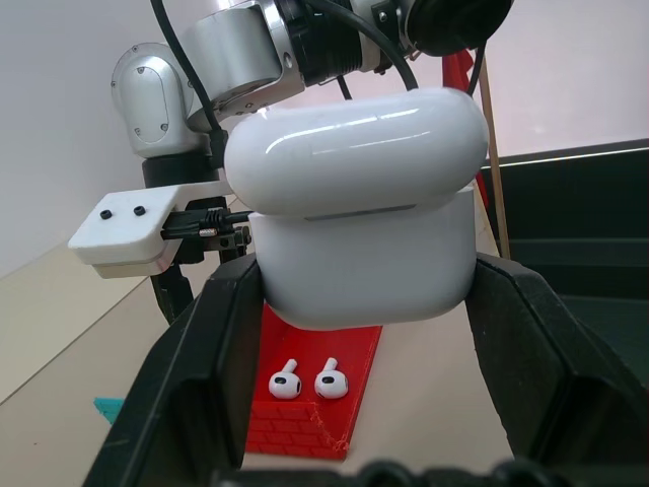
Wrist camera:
> How far does pixel column 323, row 426 lie from the point of view of this shot?
1. 115 millimeters 2. 46 millimeters 3. 73 millimeters 4. 180 millimeters
4. 180 millimeters
> How far does pixel column 235, row 182 lie from the point of view of this shot?
1. 38 millimeters 2. 78 millimeters
2. 78 millimeters
> How far does pixel column 492, row 396 lie from the point of view of this shot?
1. 35 millimeters 2. 23 millimeters 3. 52 millimeters 4. 79 millimeters
4. 79 millimeters
> How far does pixel column 96, row 264 lie from the point of view of this shot?
1. 177 millimeters 2. 121 millimeters
1. 177 millimeters
> How far does pixel column 487, row 268 lie from the point of view of this shot?
1. 146 millimeters 2. 84 millimeters
2. 84 millimeters
> How far does pixel column 340, row 53 lie from the point of view of this shot?
1. 236 millimeters 2. 454 millimeters 3. 871 millimeters 4. 123 millimeters
1. 236 millimeters
> Estimate depth: pixel column 363, row 51.
1. 238 millimeters 2. 371 millimeters
1. 238 millimeters
> Work out how far pixel column 492, row 396 is from pixel column 235, row 182.
1. 66 millimeters 2. 42 millimeters
1. 66 millimeters
